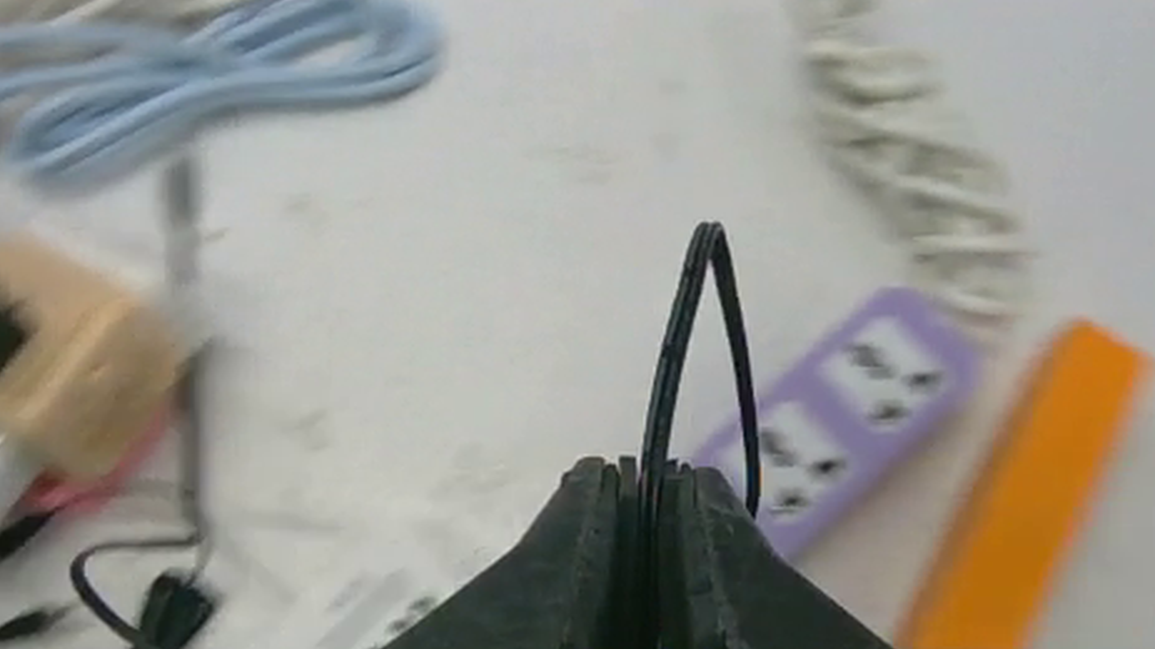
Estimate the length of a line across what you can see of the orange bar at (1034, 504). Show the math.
Physical size ≈ 3.8 cm
Opposite edges: (978, 478), (1082, 528)
Size in pixels = √((1082 - 978)² + (528 - 478)²) = 115 px
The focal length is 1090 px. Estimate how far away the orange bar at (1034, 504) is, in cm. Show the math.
Distance = focal length · physical size / size in pixels = 1090 · 3.8 / 115 = 36.0 cm
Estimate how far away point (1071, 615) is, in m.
0.401
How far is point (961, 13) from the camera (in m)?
0.517
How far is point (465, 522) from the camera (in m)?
0.400
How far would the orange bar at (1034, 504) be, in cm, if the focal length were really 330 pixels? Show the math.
Distance = focal length · physical size / size in pixels = 330 · 3.8 / 115 = 10.9 cm
